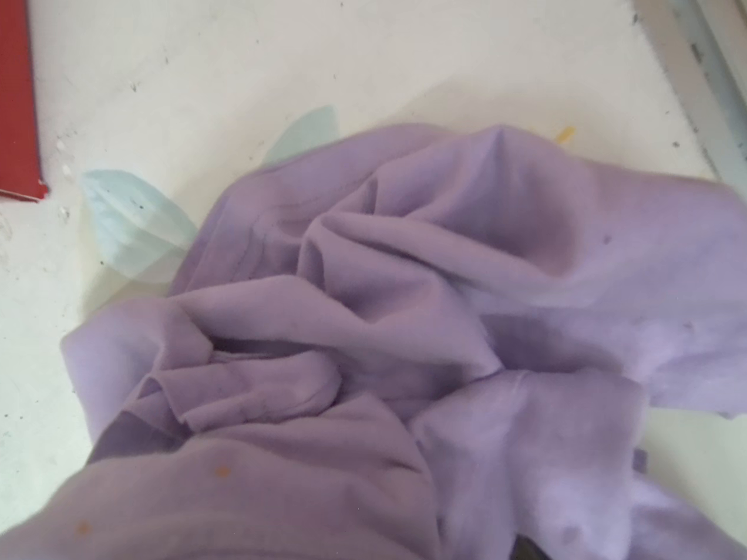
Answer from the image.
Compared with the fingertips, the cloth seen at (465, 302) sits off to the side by 3.6 centimetres to the right.
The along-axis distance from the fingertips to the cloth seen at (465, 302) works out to 4.5 centimetres.
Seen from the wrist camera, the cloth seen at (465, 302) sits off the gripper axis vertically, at 4.3 centimetres up.
